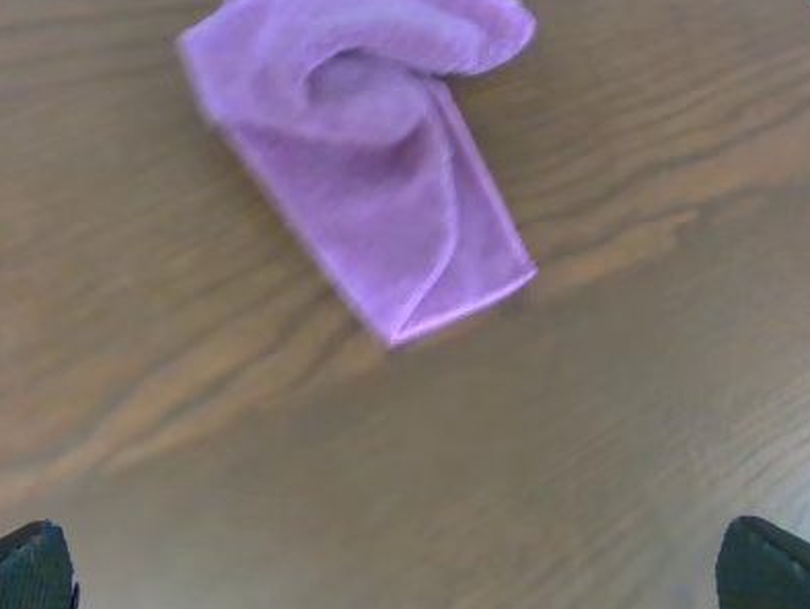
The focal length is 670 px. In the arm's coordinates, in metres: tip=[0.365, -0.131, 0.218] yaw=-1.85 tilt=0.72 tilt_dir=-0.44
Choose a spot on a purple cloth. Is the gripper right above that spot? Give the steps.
Purple cloth: pixel (323, 48)
Going straight down, the gripper lands at: (317, 536)
Error right in the picture ≈ -0.008 m
Error up in the picture ≈ 0.217 m
Picture right, in the arm's axes = (cos(yaw), sin(yaw)) = (cos(-1.85), sin(-1.85)) = (-0.276, -0.961)
Picture up, in the arm's axes = (-sin(yaw), cos(yaw)) = (0.961, -0.276)
Move = error right × picture right + error up × picture up = -0.008 × (-0.276, -0.961) + 0.217 × (0.961, -0.276) = (0.211, -0.052) m
Goal = tip + move = (0.365, -0.131) + (0.211, -0.052) = (0.576, -0.183) m
Distance to move = √(0.211² + (-0.052)²) = 0.217 m
Lined up (within 0.02 m)? 0.217 ≥ 0.02, so no
